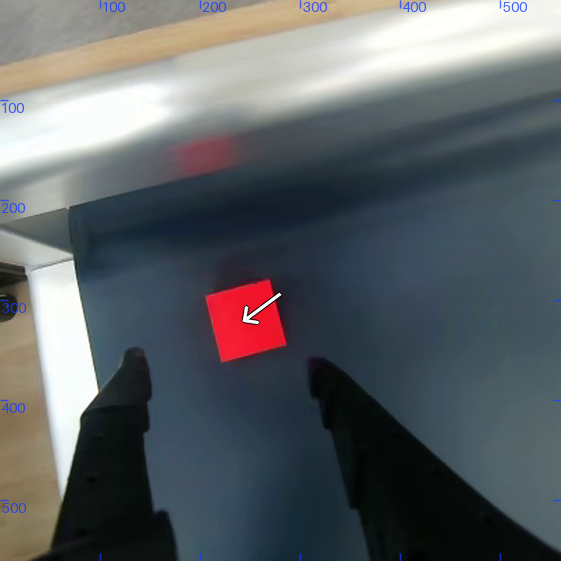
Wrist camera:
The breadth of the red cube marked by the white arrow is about 31 mm.
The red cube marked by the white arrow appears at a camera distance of 151 mm.
